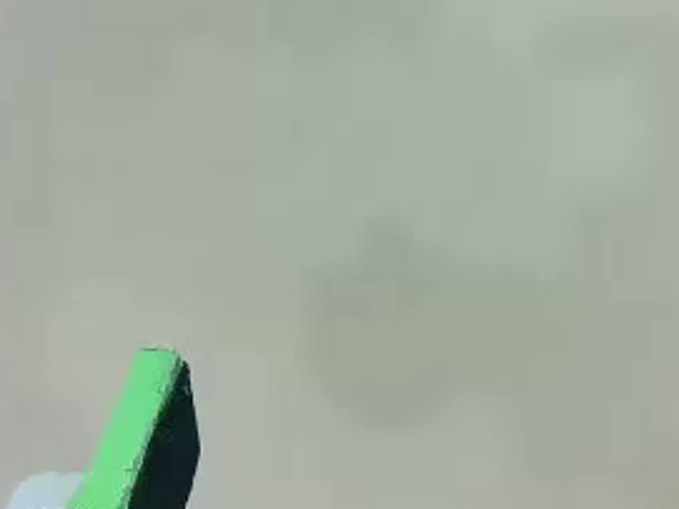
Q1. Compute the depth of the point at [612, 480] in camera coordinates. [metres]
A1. 0.270 m

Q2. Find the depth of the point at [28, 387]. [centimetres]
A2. 25.5 cm

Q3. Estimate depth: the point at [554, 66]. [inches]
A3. 10.5 in

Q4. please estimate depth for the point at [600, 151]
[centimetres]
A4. 26.9 cm

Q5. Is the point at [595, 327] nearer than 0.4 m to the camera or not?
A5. yes

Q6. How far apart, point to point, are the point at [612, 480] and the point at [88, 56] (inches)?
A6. 8.0 in

